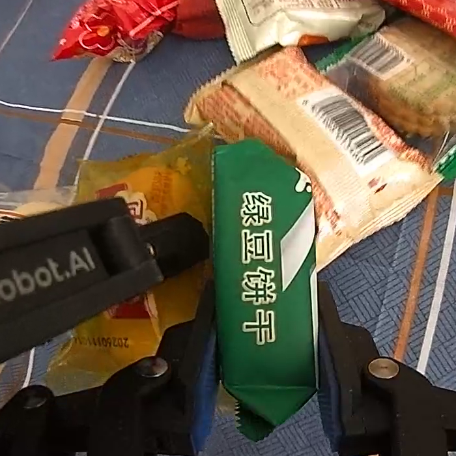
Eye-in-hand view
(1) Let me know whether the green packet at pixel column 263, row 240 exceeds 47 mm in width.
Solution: Nope
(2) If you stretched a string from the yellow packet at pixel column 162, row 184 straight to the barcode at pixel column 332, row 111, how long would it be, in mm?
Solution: 68
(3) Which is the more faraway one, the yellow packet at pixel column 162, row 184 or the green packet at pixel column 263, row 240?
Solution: yellow packet
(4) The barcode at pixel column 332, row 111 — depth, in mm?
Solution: 147
